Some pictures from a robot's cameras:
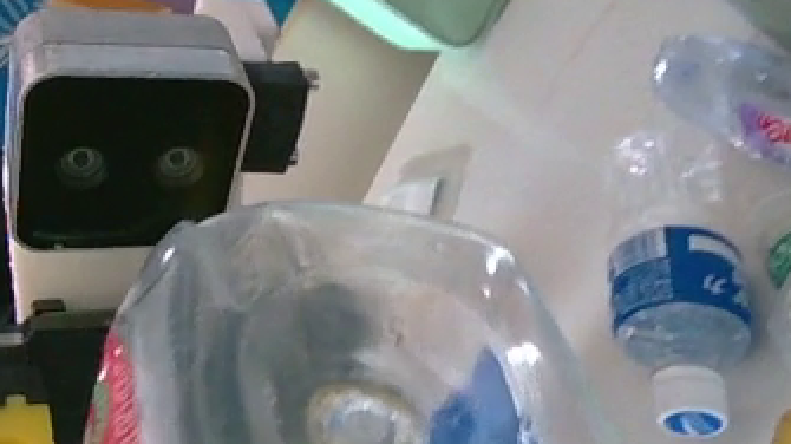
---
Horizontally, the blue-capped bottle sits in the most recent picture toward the right.
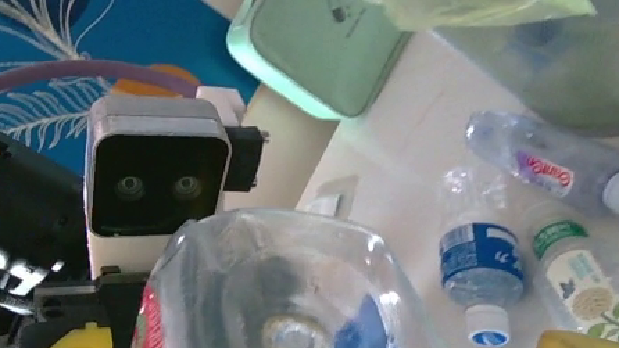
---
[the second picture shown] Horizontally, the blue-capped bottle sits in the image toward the right.
